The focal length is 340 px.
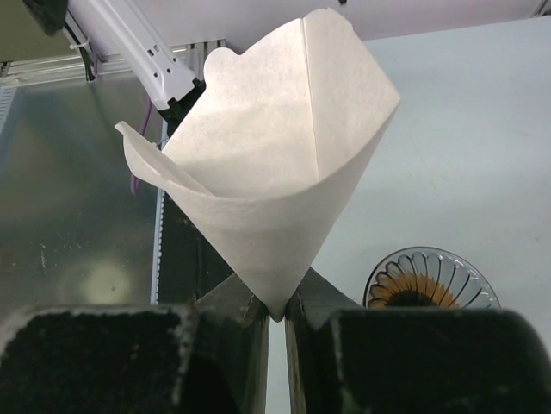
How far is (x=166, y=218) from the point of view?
0.555 meters

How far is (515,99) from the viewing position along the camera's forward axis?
2.029 ft

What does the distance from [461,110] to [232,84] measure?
2.010 feet

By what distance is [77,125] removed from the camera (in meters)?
0.671

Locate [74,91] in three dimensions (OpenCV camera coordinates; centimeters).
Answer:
(-44.1, -25.2, 71.7)

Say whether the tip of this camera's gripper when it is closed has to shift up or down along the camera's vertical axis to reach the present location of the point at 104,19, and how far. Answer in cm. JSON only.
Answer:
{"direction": "up", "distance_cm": 24.4}

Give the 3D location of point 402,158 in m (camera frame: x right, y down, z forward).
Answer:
(0.212, -0.087, 0.579)

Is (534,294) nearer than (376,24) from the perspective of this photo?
Yes

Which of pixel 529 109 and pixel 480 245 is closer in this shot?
pixel 480 245

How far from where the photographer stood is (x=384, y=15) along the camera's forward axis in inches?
28.71

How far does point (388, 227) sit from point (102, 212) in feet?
1.559

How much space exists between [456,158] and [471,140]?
0.164 feet

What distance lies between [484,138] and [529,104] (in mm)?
124

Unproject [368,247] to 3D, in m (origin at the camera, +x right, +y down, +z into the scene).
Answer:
(0.136, 0.058, 0.511)

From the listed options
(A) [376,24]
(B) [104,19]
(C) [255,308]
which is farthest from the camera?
(A) [376,24]

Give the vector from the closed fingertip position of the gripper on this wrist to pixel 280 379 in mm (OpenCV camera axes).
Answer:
(2, 206, 291)

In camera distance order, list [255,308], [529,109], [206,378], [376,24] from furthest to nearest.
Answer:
[376,24], [529,109], [255,308], [206,378]

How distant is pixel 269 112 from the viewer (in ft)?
0.432

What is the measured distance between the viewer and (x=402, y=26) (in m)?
0.757

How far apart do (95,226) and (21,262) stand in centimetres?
12.5

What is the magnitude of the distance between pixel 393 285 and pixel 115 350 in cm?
31.4

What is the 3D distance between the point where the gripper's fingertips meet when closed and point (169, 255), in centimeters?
41.6

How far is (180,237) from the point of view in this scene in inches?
21.16

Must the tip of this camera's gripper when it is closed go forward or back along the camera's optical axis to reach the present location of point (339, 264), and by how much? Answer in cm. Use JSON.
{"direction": "forward", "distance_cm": 35.3}

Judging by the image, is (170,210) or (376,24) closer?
(170,210)

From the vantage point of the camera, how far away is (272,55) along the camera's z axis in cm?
12.4

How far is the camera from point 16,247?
0.554 meters
